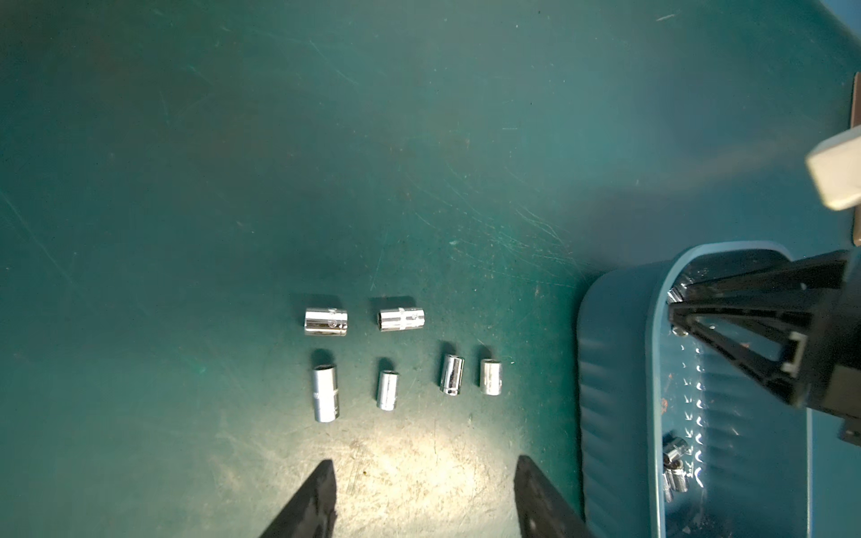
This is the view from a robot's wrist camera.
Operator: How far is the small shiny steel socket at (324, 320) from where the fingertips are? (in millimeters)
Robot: Around 85 mm, I'd say.
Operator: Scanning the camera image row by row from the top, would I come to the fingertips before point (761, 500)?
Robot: Yes.
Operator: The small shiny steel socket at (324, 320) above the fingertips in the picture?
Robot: Yes.
